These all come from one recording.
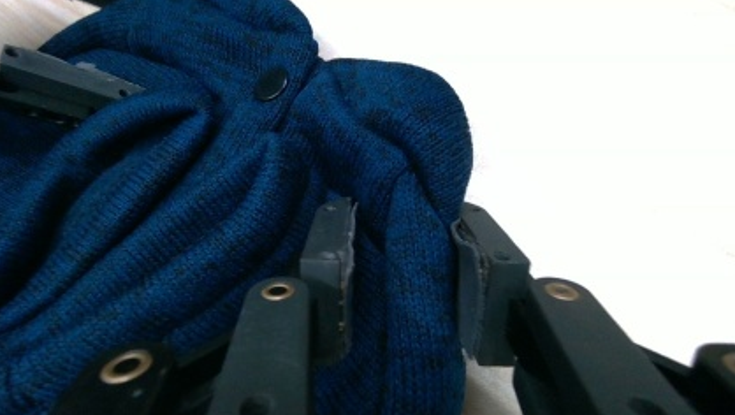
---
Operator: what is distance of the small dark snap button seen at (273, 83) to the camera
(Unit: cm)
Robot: 11.0 centimeters.
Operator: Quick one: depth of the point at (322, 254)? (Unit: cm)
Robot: 7.7 centimeters.
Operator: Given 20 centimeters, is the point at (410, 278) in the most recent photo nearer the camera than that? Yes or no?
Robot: Yes.
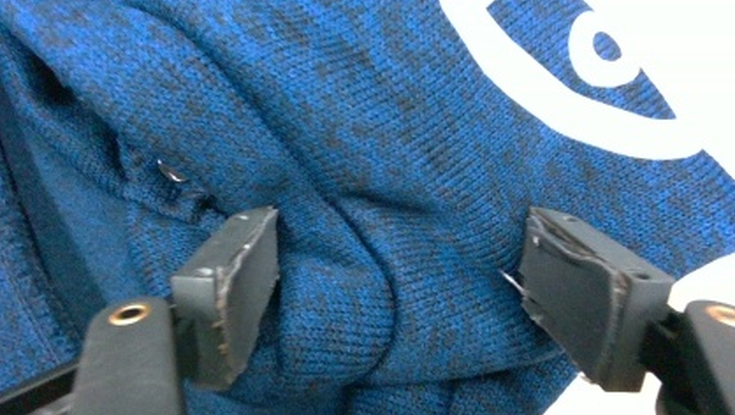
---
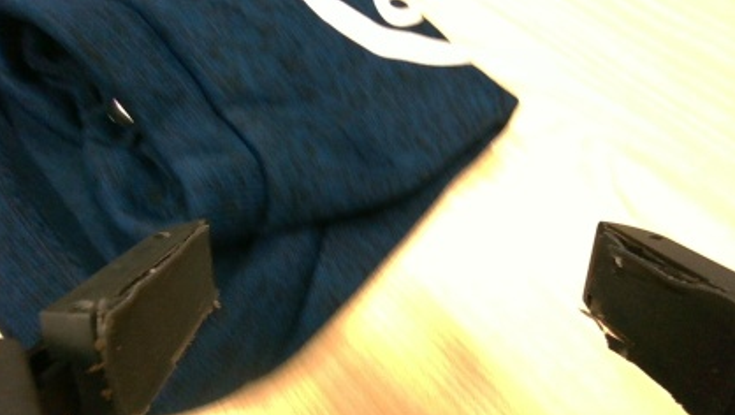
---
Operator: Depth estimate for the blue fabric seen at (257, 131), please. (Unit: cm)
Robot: 15.1 centimeters.
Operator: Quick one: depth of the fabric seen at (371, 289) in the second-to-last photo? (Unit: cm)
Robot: 8.8 centimeters.
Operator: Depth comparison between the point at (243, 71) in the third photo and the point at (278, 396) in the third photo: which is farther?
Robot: The point at (243, 71) in the third photo.
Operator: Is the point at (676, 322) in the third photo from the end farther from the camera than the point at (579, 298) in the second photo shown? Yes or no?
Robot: Yes.
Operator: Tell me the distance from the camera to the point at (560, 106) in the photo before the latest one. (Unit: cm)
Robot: 11.3 centimeters.
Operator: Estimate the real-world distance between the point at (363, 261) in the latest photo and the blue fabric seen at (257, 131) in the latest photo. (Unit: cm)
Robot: 6.6 centimeters.
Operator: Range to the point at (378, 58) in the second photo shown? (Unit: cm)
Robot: 10.5 centimeters.
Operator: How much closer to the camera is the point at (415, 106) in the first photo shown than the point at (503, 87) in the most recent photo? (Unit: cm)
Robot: 9.1 centimeters.
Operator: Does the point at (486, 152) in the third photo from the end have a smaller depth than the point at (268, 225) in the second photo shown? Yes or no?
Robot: No.
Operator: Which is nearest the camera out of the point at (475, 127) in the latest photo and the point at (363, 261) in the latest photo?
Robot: The point at (363, 261) in the latest photo.
